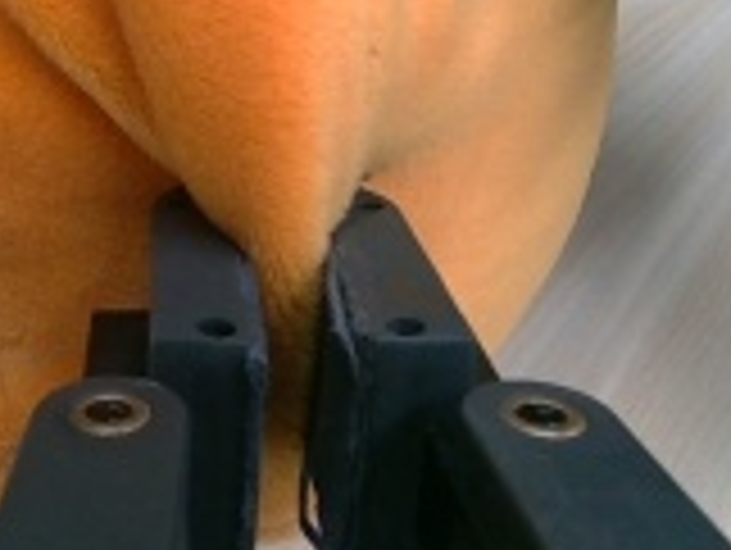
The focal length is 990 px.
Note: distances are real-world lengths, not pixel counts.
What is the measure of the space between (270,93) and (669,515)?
0.146 feet

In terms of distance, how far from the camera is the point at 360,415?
80 millimetres

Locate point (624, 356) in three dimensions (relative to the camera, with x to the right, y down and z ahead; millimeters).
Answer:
(52, 16, 218)

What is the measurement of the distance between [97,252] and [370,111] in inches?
1.20

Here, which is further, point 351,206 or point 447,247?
point 447,247

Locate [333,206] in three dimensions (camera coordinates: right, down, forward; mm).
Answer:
(-3, -6, 94)

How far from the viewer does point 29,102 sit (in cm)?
8.9

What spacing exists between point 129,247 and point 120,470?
3.8 centimetres

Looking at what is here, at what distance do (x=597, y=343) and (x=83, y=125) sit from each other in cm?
14.9

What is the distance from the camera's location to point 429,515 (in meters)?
0.081

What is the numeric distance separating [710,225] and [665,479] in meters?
0.206

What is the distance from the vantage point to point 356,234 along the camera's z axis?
0.315ft

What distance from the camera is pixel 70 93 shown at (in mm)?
90

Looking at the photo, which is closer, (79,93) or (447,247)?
(79,93)

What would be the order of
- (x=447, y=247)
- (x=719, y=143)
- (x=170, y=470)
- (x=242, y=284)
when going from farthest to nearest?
(x=719, y=143) → (x=447, y=247) → (x=242, y=284) → (x=170, y=470)

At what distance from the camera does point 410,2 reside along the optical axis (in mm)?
97

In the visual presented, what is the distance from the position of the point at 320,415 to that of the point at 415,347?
1.5cm

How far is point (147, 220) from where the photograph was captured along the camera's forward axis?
9.7 centimetres

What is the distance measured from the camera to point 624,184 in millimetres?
259

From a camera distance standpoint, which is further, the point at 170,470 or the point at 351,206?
the point at 351,206

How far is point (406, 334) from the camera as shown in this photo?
8.2 centimetres

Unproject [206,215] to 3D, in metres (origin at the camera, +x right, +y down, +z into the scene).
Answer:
(-0.015, -0.006, 0.093)

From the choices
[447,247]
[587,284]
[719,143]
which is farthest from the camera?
[719,143]
